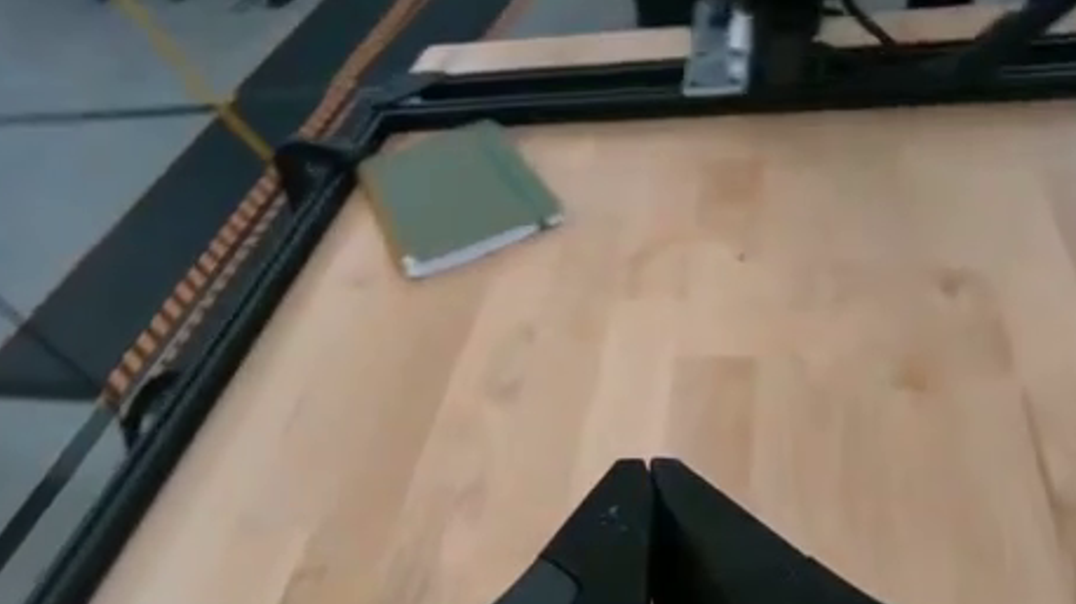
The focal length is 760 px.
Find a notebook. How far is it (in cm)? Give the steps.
Pixel: (463, 200)
Endpoints: (383, 224), (527, 165)
Span in the image = √((527 - 383)² + (224 - 165)²) = 156 px
Real span ≈ 12.7 cm
Distance = focal length · real span / span in the image = 760 · 12.7 / 156 = 61.9 cm
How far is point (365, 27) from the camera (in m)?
3.121
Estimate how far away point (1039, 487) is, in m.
0.370
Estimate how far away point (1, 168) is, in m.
2.779
